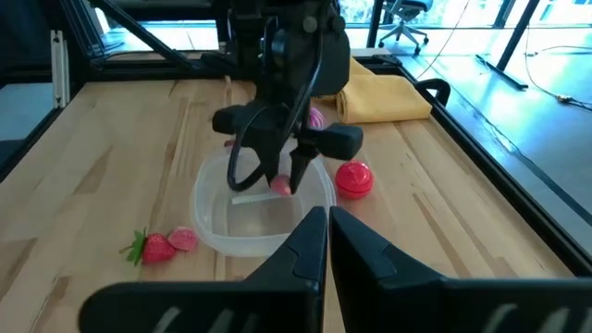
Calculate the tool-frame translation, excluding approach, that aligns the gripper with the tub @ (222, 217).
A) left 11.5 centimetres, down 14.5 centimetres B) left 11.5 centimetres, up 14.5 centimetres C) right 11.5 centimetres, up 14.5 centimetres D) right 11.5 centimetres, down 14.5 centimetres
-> A) left 11.5 centimetres, down 14.5 centimetres
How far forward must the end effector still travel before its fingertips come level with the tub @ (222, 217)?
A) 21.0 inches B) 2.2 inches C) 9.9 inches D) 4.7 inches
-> C) 9.9 inches
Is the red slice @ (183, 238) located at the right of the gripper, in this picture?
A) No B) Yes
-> A) No
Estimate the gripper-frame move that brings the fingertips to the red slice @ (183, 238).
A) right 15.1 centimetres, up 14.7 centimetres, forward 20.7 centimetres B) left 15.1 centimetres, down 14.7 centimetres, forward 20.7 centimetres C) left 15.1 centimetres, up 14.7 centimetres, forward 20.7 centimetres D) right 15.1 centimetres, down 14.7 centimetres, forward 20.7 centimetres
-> B) left 15.1 centimetres, down 14.7 centimetres, forward 20.7 centimetres
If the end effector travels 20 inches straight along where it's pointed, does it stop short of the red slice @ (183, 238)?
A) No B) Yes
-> A) No
